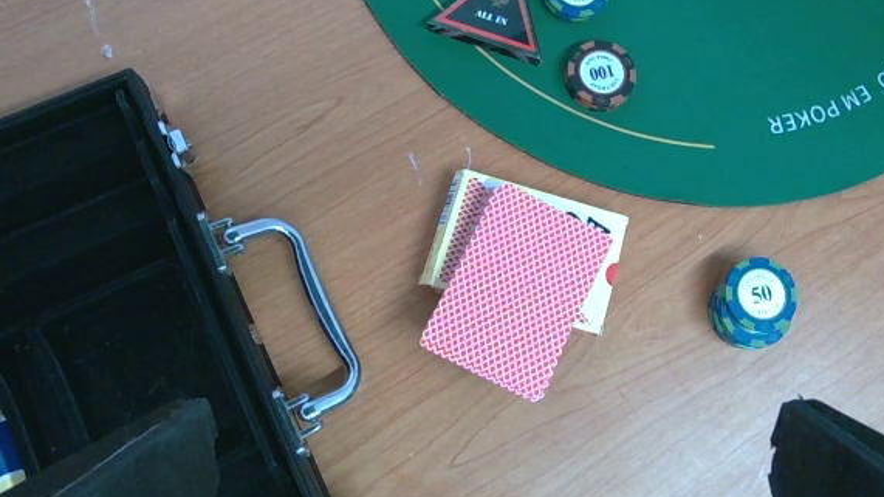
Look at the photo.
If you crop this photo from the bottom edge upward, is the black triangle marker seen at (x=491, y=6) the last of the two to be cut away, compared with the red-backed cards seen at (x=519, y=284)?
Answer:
yes
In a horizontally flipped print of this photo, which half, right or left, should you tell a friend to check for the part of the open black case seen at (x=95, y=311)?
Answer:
right
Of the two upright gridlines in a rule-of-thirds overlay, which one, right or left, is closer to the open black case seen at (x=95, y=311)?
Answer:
left
